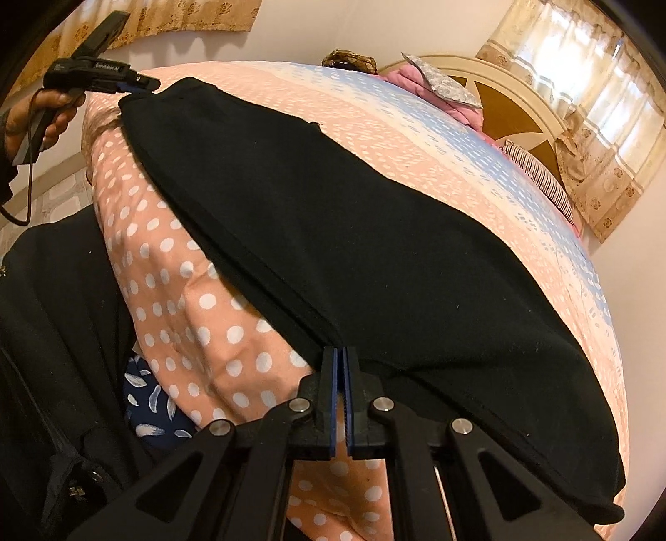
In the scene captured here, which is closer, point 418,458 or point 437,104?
point 418,458

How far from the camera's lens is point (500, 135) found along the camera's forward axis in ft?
4.23

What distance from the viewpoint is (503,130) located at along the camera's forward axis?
1259 mm

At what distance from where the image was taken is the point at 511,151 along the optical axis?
1156 mm

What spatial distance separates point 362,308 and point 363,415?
2.68 inches

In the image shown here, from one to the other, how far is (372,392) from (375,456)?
0.99 inches

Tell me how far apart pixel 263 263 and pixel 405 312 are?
80 mm

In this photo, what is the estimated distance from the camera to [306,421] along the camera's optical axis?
72 mm

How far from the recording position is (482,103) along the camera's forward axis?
4.075 ft

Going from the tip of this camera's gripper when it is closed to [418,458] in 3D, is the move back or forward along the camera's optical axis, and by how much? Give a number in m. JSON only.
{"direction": "back", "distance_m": 0.077}

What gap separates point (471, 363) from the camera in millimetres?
133

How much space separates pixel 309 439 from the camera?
0.07m

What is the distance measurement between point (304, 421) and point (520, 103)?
206.0cm

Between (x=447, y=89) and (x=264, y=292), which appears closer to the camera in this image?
(x=264, y=292)

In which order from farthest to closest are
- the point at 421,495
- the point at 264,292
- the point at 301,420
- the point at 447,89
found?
the point at 447,89, the point at 264,292, the point at 301,420, the point at 421,495

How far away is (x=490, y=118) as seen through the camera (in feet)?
4.16

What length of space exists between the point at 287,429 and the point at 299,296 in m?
0.07

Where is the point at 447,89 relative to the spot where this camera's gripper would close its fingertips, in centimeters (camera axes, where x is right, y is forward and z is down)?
(60.8, 88.5, -111.9)

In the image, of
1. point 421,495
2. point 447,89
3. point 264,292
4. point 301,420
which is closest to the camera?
point 421,495

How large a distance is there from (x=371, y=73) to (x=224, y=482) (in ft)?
6.73

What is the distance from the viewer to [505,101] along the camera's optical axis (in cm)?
113.0

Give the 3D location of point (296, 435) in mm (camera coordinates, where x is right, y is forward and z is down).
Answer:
(-12, 67, 44)

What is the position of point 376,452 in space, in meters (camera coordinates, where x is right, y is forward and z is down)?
(0.011, 0.063, 0.047)

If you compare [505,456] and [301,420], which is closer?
[505,456]

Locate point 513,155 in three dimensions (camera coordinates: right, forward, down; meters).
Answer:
(1.071, 1.145, -0.797)

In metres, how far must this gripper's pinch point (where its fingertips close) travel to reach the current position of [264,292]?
0.05

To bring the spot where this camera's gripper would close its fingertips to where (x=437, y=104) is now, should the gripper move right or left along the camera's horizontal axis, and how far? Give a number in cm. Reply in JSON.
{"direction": "right", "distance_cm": 56.1}
